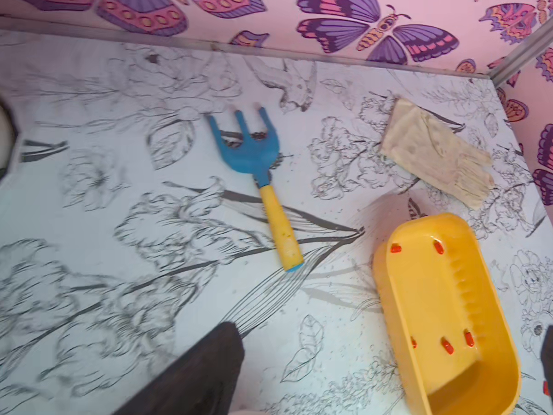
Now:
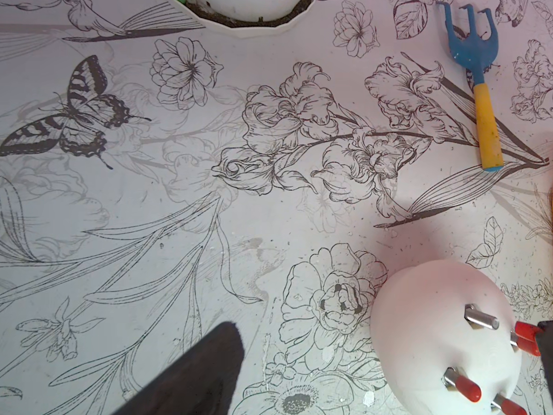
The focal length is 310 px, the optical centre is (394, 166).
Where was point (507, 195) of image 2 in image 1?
[322, 285]
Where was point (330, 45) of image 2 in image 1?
[56, 208]
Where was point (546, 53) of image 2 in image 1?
[344, 125]
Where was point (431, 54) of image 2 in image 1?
[206, 170]
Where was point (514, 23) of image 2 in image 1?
[303, 107]
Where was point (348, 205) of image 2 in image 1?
[104, 392]
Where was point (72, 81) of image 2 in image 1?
out of view
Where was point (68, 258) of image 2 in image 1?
out of view
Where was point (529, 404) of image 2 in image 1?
out of view
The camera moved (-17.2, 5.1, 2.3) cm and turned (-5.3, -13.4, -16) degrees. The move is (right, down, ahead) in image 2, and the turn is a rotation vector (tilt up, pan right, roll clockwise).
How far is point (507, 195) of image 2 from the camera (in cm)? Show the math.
Match in image 1: (322, 285)
Lens distortion: small, but non-square pixels can throw off triangulation
Depth by eye ~ 39.6 cm
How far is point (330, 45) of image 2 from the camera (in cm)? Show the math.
Match in image 1: (56, 208)
Lens distortion: small, but non-square pixels can throw off triangulation
Depth by eye ~ 33.7 cm
